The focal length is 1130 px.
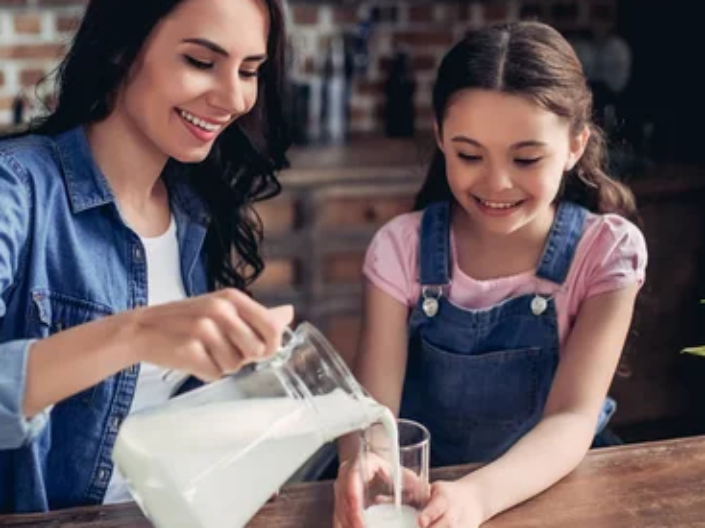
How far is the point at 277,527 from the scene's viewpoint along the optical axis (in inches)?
46.4

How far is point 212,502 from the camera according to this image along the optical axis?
3.17 feet

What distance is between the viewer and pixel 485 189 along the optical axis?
150 centimetres

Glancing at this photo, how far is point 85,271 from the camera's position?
144cm

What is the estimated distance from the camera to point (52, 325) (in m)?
1.43

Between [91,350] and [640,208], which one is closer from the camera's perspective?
[91,350]

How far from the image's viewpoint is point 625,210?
1748mm

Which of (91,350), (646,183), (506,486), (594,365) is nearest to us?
(91,350)

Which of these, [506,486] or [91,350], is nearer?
[91,350]

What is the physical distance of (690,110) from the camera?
11.3 ft

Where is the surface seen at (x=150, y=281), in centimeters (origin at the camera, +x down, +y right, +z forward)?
(2, -28, 154)

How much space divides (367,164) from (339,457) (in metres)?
1.63

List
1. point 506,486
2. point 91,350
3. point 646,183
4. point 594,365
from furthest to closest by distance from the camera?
point 646,183 → point 594,365 → point 506,486 → point 91,350

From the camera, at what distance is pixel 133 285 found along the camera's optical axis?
149 cm

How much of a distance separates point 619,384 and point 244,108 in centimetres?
208

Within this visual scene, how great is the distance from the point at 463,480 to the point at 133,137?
0.64m

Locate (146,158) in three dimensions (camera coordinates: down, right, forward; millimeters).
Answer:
(-143, -278, 1525)

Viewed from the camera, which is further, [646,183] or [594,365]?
[646,183]

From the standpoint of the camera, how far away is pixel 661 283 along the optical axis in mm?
3263

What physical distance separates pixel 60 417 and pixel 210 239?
0.36 meters

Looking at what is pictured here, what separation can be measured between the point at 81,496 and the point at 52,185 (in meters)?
0.40

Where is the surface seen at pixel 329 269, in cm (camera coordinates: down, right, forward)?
(2, -6, 302)

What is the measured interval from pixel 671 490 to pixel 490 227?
1.42 feet
